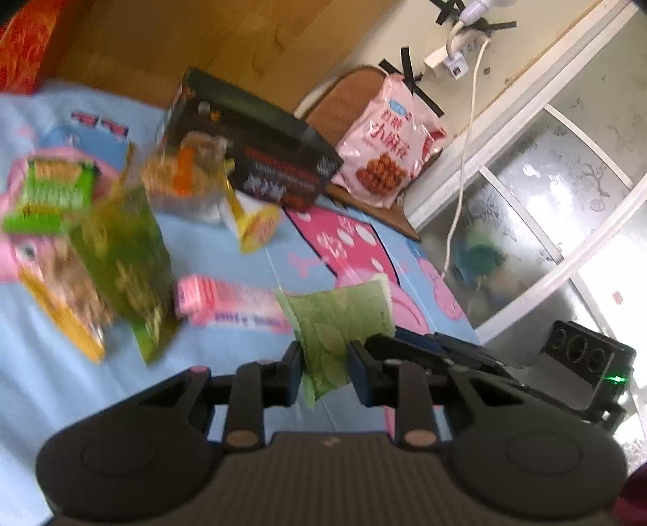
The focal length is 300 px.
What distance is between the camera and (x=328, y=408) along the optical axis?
20.4 cm

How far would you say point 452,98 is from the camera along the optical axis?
558 mm

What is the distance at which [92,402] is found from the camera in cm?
10.2

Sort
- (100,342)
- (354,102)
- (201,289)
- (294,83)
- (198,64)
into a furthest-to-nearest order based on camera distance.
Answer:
(354,102) > (294,83) > (198,64) > (201,289) > (100,342)

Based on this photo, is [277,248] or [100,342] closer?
[100,342]

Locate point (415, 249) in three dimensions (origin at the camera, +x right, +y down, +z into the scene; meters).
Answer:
(0.173, -0.058, 0.597)

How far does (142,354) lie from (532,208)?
0.752 metres

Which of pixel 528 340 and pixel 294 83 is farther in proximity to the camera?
pixel 528 340

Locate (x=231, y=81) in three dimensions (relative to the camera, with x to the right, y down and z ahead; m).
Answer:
(-0.154, -0.304, 0.378)

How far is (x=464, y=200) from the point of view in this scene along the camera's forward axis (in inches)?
27.81

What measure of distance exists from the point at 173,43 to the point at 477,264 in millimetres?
758

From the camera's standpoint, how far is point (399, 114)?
17.53 inches

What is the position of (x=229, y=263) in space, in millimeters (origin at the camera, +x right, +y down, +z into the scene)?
(-80, -11, 228)

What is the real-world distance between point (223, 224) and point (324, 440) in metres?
0.230

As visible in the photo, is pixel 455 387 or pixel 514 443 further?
pixel 455 387

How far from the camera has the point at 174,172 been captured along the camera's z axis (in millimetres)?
205

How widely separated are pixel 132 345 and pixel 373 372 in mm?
128

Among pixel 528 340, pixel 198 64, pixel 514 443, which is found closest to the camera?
pixel 514 443

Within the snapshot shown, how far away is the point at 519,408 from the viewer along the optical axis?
0.204ft

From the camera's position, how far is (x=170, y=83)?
32.8 cm

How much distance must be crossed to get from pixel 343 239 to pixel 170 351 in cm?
28.3

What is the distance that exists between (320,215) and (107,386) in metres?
0.334

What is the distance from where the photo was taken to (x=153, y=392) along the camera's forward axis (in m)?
0.073
